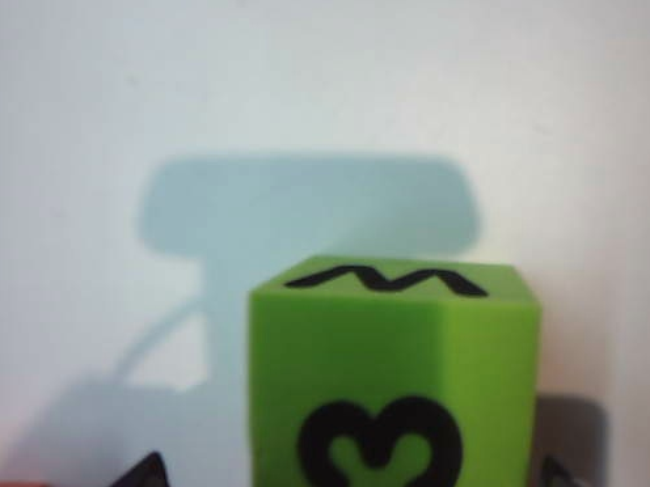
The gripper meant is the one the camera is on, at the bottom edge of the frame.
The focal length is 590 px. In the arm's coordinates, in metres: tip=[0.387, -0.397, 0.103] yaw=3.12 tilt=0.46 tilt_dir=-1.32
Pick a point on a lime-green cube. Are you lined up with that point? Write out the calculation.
Lime-green cube: at (393, 365)
Going straight down, the gripper lands at: (362, 450)
Offset right in the picture ≈ 0.006 m
Offset up in the picture ≈ 0.015 m
Picture right, in the arm's axes = (cos(yaw), sin(yaw)) = (cos(3.12), sin(3.12)) = (-1.000, 0.022)
Picture up, in the arm's axes = (-sin(yaw), cos(yaw)) = (-0.022, -1.000)
Move = offset right × picture right + offset up × picture up = 0.006 × (-1.000, 0.022) + 0.015 × (-0.022, -1.000) = (-0.006, -0.015) m
Target = tip + move = (0.387, -0.397) + (-0.006, -0.015) = (0.381, -0.412) m
Length of the move = √((-0.006)² + (-0.015)²) = 0.016 m
Lined up (within 0.02 m)? 0.016 < 0.02, so yes
